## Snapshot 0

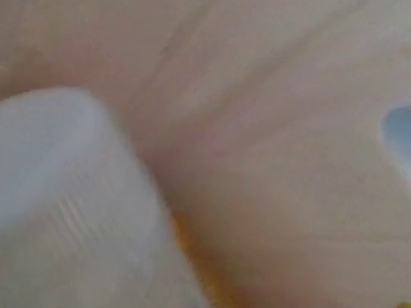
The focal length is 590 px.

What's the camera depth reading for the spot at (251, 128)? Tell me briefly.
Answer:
7.8 in.
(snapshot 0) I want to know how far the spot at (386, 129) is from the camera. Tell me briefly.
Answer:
7.1 in from the camera.
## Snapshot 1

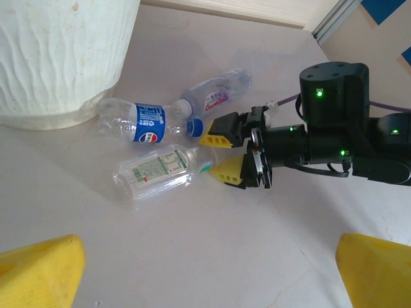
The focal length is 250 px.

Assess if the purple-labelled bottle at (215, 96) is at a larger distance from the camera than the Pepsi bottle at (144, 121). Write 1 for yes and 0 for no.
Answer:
1
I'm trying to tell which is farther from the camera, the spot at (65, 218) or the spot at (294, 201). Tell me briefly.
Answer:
The more distant is the spot at (294, 201).
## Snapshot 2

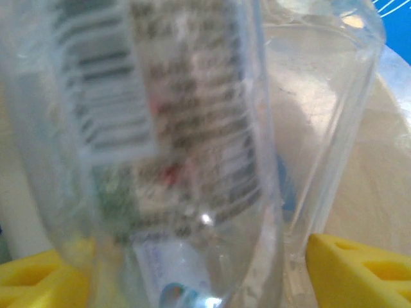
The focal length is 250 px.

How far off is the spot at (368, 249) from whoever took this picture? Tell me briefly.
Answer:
Roughly 3.0 in from the viewpoint.
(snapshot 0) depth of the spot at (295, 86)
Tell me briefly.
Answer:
Depth: 7.1 in.
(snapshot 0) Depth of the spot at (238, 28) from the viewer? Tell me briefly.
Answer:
Somewhere near 6.5 in.
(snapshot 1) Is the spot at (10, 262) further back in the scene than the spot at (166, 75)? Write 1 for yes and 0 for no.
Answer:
0
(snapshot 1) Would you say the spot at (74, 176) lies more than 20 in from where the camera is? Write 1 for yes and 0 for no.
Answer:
0
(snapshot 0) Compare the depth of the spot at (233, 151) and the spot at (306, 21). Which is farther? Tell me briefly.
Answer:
The spot at (233, 151), I'd say.
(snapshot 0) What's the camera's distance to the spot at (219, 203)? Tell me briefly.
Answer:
The depth is 9.0 in.
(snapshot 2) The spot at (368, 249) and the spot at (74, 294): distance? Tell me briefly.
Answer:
Estimated: 3.4 in.
